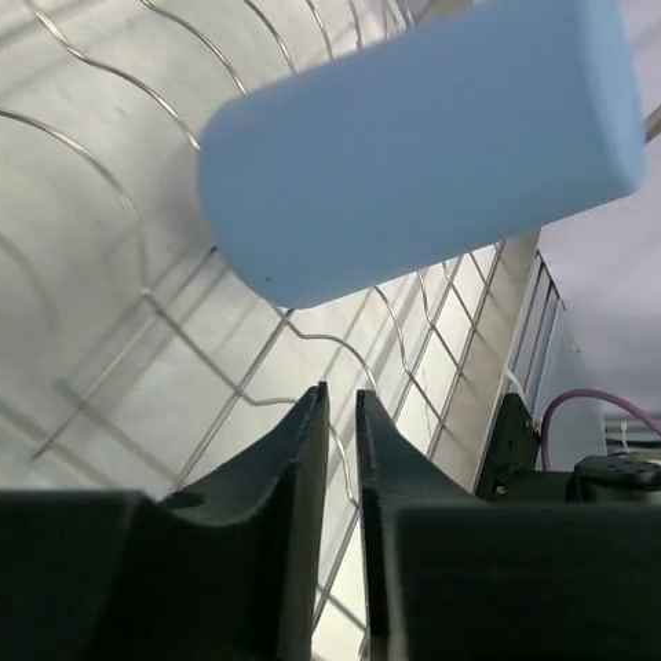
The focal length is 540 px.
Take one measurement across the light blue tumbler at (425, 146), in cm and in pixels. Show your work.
Physical size ≈ 6.7 cm
Edges: (387, 43), (464, 252)
Apparent size = sqrt((464 - 387)^2 + (252 - 43)^2) = 223 px
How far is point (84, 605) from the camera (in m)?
0.035
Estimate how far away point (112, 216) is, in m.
0.217
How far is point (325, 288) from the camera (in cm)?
20.1
